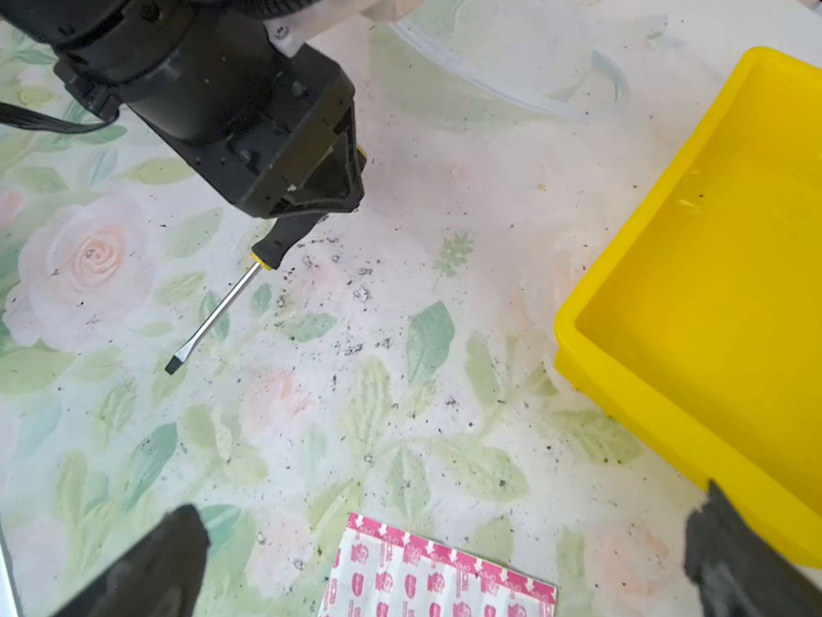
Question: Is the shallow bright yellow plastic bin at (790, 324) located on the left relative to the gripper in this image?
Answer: nope

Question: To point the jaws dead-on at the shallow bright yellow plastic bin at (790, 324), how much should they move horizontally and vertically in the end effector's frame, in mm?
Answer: right by 222; down by 94

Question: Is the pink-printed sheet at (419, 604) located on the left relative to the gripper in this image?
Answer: yep

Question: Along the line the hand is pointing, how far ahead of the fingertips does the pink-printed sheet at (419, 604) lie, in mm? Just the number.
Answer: 90

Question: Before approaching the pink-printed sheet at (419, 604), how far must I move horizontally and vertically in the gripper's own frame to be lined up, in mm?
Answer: left by 13; down by 185

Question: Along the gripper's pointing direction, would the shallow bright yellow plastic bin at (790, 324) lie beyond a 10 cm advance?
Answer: yep

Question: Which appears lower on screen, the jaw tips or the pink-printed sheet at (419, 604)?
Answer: the pink-printed sheet at (419, 604)

